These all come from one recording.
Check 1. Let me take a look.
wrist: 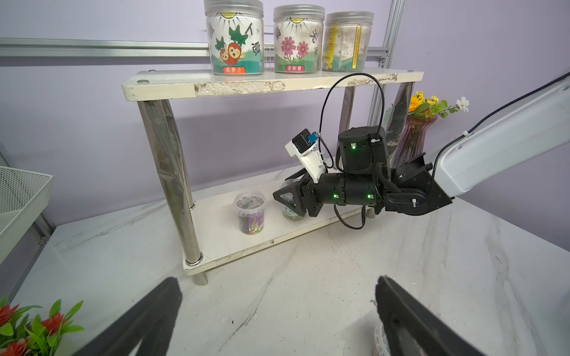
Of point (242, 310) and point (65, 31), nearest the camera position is point (242, 310).
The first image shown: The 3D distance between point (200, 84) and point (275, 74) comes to 0.133 m.
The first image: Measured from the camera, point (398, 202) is 0.300 m away.
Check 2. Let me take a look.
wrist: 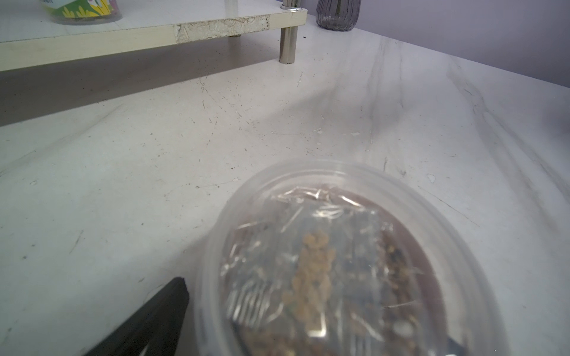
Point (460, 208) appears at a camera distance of 0.146 m.
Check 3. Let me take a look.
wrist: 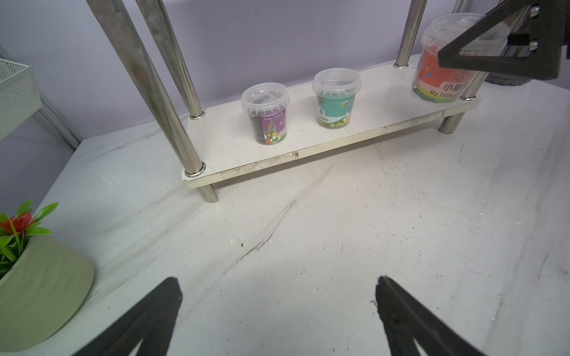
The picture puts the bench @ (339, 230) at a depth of 0.275 m.
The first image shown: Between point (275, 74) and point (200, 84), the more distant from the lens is point (275, 74).
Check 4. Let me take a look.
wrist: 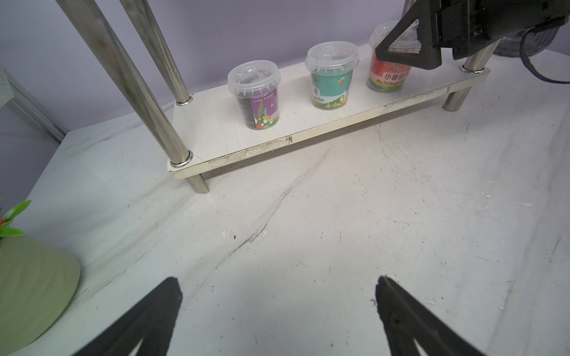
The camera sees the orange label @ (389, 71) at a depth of 0.282 m.
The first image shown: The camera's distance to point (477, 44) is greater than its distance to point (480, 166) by 0.312 m.
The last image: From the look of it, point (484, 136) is 0.310 m from the camera.
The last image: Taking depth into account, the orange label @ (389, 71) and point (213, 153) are 0.268 m apart.
